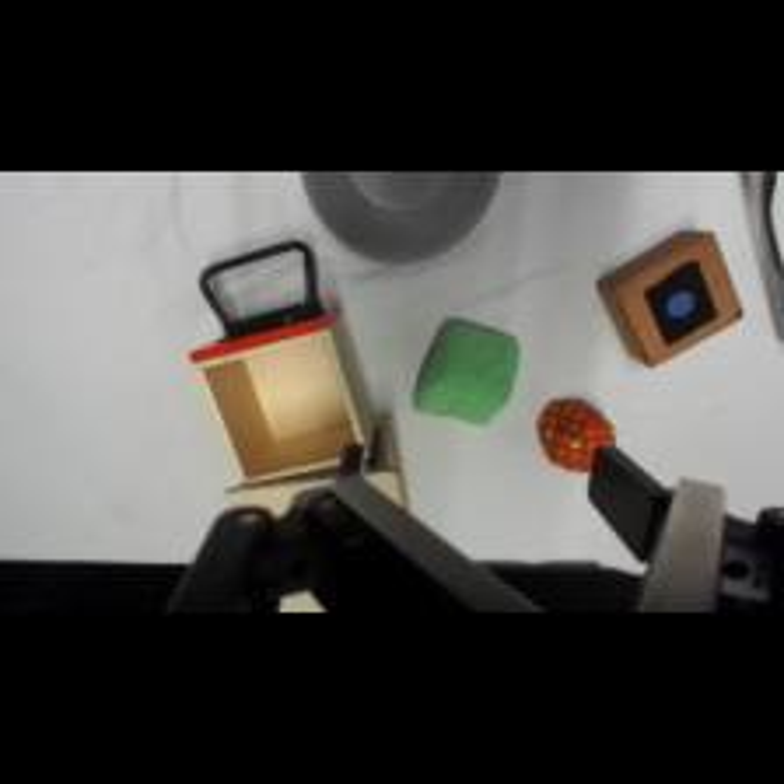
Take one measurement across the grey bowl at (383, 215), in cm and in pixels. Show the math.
True size ≈ 12.8 cm
Edges: (323, 217), (481, 217)
Size in pixels = 481 - 323 = 158 px
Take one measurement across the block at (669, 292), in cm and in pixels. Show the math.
True size ≈ 9.4 cm
Edges: (648, 254), (698, 342)
Size in pixels = √((698 - 648)² + (342 - 254)²) = 101 px
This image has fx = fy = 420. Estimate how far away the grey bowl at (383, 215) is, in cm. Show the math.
Distance from the camera = focal length · true size / size in pixels = 420 · 12.8 / 158 = 34.0 cm
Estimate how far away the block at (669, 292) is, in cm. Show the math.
Distance from the camera = focal length · true size / size in pixels = 420 · 9.4 / 101 = 39.1 cm
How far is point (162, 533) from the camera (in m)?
0.504
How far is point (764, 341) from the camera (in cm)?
42.4
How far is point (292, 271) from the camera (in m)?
0.394
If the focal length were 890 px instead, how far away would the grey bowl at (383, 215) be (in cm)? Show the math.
Distance from the camera = focal length · true size / size in pixels = 890 · 12.8 / 158 = 72.1 cm
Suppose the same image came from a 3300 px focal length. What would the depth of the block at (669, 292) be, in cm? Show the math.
Distance from the camera = focal length · true size / size in pixels = 3300 · 9.4 / 101 = 307.1 cm
